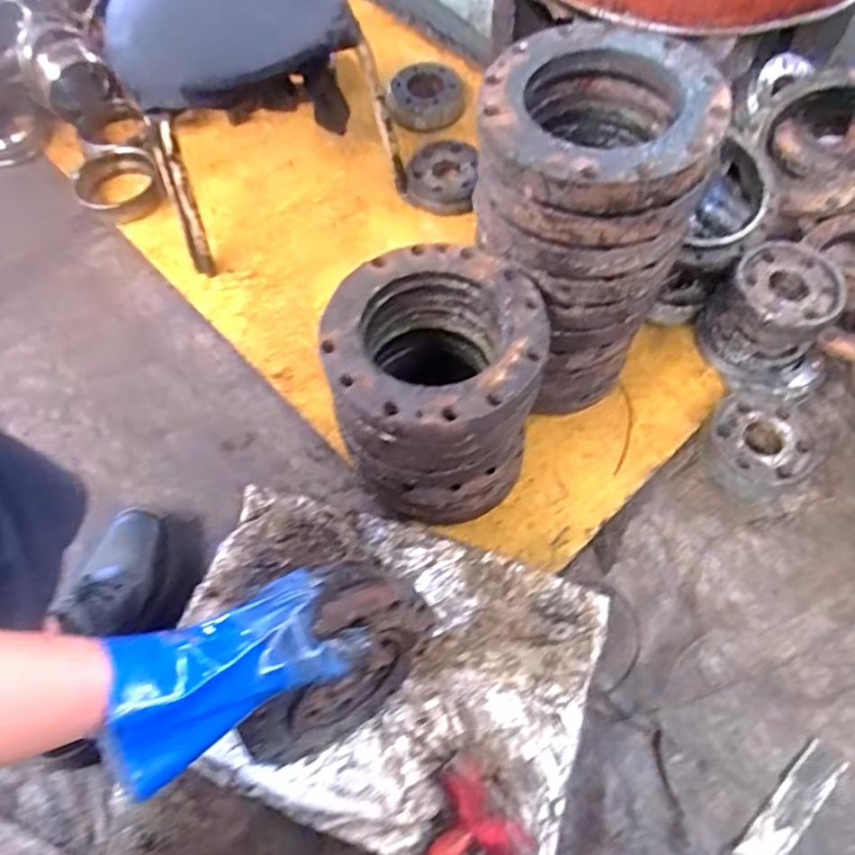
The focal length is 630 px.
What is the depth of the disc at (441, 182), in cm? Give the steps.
Opposite edges: (441, 140), (441, 215)
Real span ≈ 11.7 cm
Span in pixels = 215 - 140 = 75 px
Distance = focal length · real span / span in pixels = 630 · 11.7 / 75 = 98.3 cm
